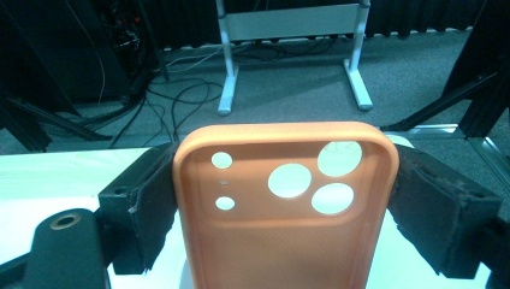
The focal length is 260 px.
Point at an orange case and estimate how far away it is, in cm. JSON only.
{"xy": [266, 243], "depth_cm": 10.2}
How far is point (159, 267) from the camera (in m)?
0.240
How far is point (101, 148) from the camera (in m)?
1.330
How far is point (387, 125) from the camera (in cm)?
128.2
